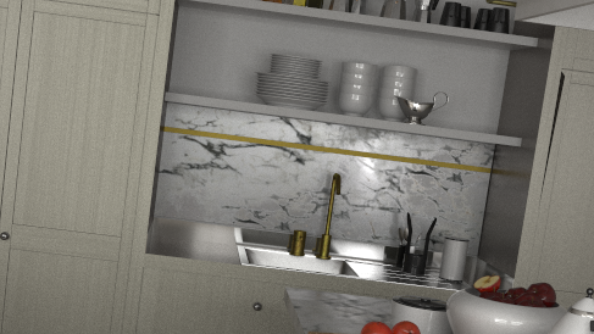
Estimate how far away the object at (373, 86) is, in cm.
425.0
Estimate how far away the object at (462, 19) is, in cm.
412.5
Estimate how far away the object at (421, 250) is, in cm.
421.3
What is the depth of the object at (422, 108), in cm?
411.8
